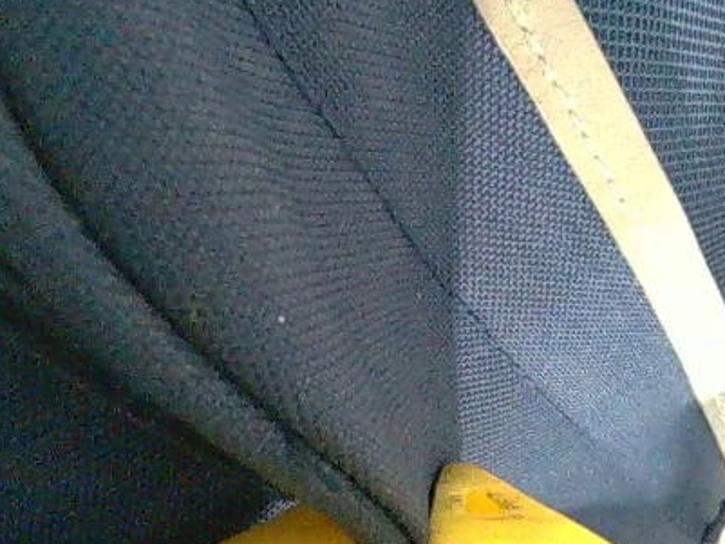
Question: Can you tell how far the point at (x=349, y=338) is from the camera?
Answer: 7.5 centimeters.

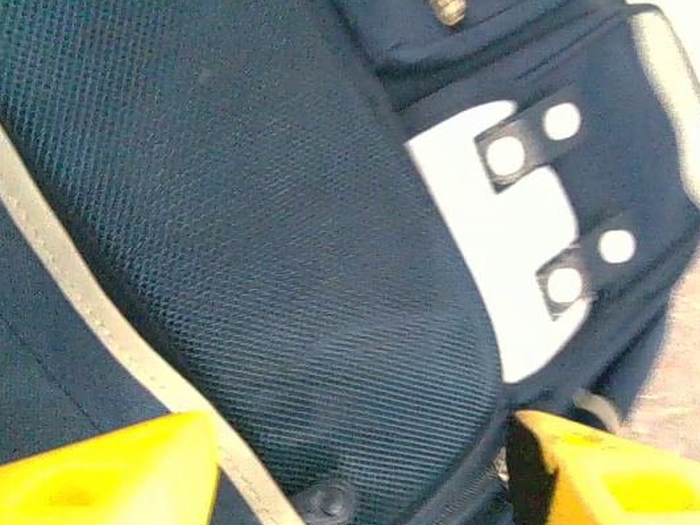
Question: Can you tell how far the point at (x=629, y=194) is from the camera?
Answer: 24.7 centimeters.

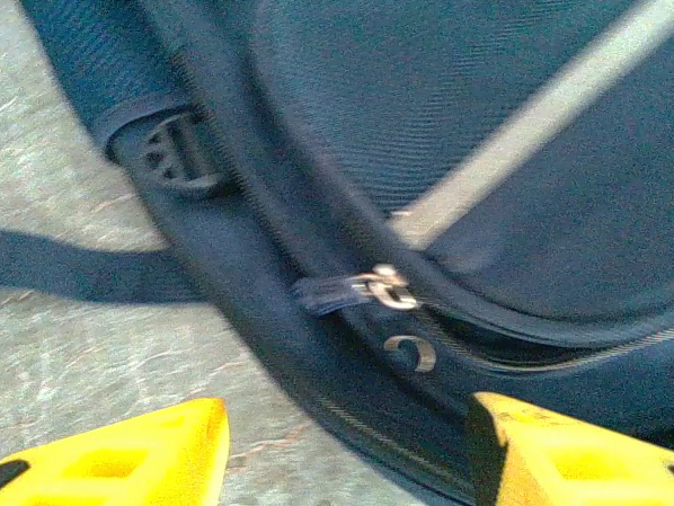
Question: Can you tell how far the point at (x=641, y=222) is from the camera?
Answer: 11.9 centimeters.

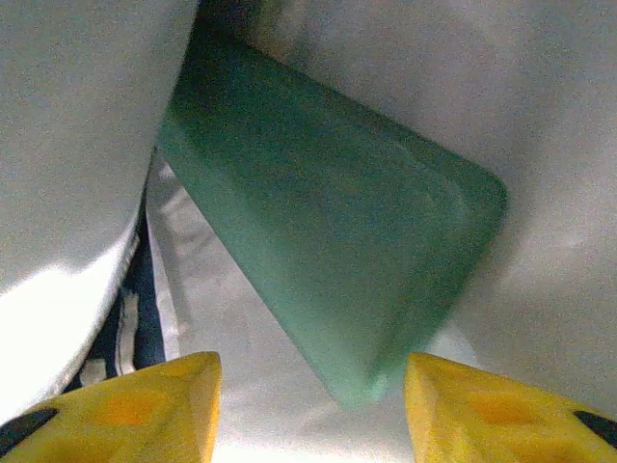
Question: Can you tell how far the point at (x=212, y=408) is from the camera?
Answer: 8.6 centimeters.

